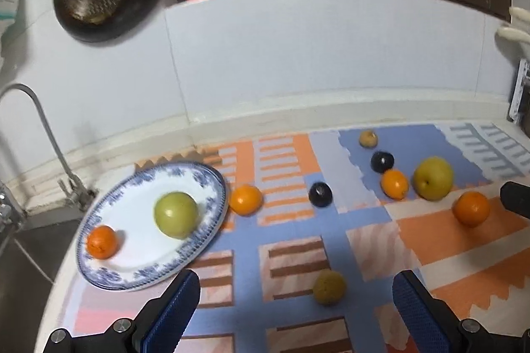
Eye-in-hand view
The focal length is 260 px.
i wonder if the small yellowish fruit near 330,286 is wider than 1 centimetre
Reply YES or NO.
YES.
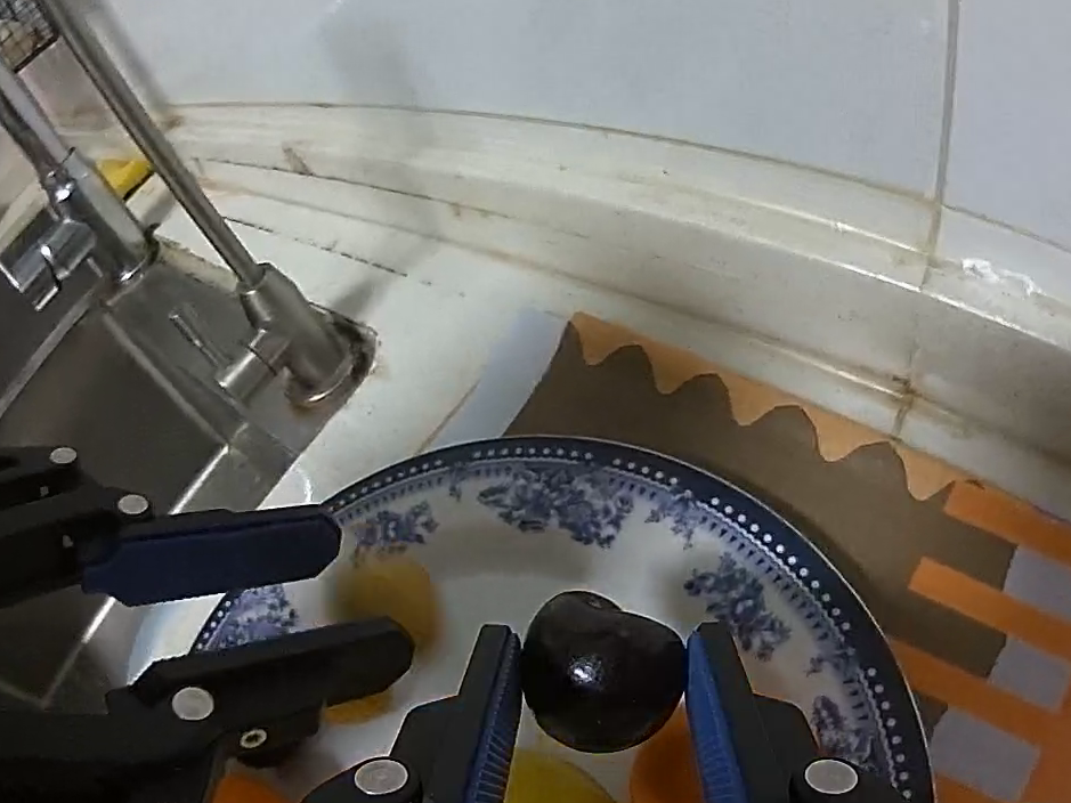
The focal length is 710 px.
i wonder if the dark plum near 601,672 is wider than 6 centimetres
Reply YES or NO.
NO.
